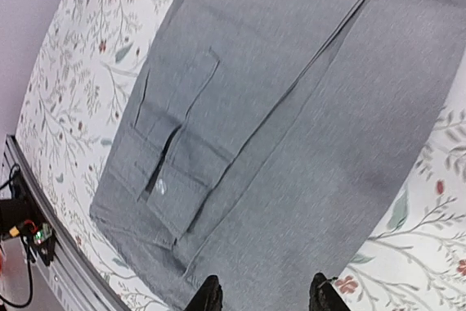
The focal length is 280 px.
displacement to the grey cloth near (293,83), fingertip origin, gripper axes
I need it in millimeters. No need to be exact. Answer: right by 23 mm, up by 42 mm, forward by 135 mm
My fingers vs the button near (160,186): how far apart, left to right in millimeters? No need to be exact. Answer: left by 88 mm
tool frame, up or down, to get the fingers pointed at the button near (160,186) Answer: down
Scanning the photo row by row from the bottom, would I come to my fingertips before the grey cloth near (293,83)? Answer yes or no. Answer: yes
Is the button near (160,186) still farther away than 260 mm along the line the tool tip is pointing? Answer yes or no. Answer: no
